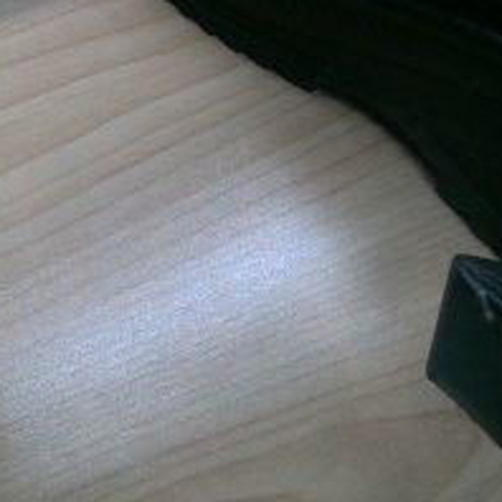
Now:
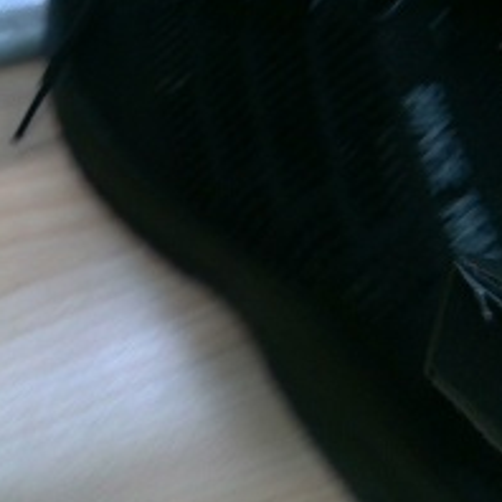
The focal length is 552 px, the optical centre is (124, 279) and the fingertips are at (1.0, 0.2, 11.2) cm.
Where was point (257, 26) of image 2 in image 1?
out of view
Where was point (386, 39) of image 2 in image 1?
out of view
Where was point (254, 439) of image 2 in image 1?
[408, 283]
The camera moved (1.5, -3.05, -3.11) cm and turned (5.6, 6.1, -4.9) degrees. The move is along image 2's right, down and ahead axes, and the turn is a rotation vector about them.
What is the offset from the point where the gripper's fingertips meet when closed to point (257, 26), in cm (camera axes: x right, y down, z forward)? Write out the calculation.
In image 1: out of view, so can't triangulate
Estimated depth ≈ 14.0 cm
Right of the camera = (x − centre x) × depth ÷ focal length = (257 − 124) × 14.0 ÷ 552 = 3.4 cm
Down from the camera = (y − centre y) × depth ÷ focal length = (26 − 279) × 14.0 ÷ 552 = -6.4 cm
From the fingertips = (right, down, depth) − fingertips = (3.4, -6.4, 14.0) − (1.0, 0.2, 11.2) = (2.4, -6.6, 2.8) cm
If I closed now, would that point be between the fingertips? no
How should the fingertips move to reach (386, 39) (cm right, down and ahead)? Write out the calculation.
In image 1: out of view, so can't triangulate
Estimated depth ≈ 12.4 cm
Right of the camera = (x − centre x) × depth ÷ focal length = (386 − 124) × 12.4 ÷ 552 = 5.9 cm
Down from the camera = (y − centre y) × depth ÷ focal length = (39 − 279) × 12.4 ÷ 552 = -5.4 cm
From the fingertips = (right, down, depth) − fingertips = (5.9, -5.4, 12.4) − (1.0, 0.2, 11.2) = (4.9, -5.6, 1.2) cm
If I closed now, would that point be between the fingertips? no
